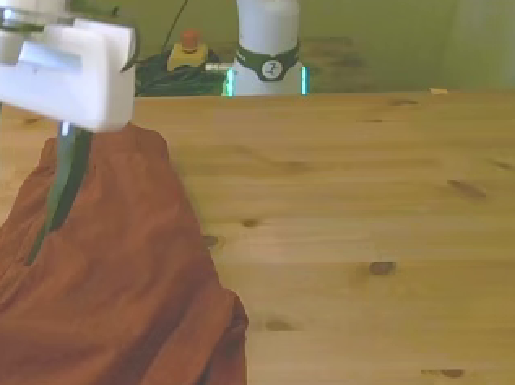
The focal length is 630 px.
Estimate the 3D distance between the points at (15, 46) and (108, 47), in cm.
9.9
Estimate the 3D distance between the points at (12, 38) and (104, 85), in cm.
10.7
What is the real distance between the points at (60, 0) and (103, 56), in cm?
6.0
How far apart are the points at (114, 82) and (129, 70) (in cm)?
1.9
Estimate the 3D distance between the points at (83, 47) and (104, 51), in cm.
2.0
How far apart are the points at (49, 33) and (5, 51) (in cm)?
5.3
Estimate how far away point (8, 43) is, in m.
0.525
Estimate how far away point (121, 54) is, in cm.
47.5
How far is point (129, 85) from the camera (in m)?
0.488
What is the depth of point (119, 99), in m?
0.481
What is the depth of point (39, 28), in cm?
49.7
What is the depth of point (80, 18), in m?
0.494
